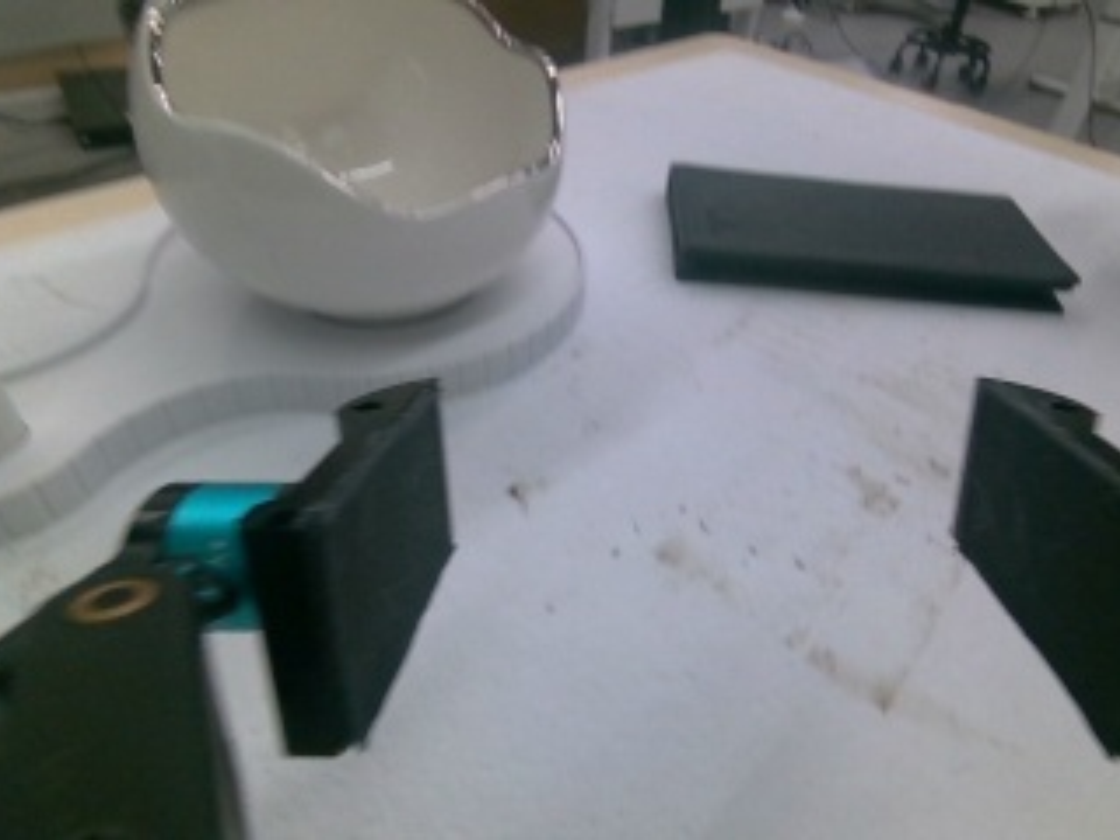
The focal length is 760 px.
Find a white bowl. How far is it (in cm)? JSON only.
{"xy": [351, 120], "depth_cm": 30.4}
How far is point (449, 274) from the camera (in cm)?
24.6
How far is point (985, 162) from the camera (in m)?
0.518
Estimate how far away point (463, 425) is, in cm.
25.4
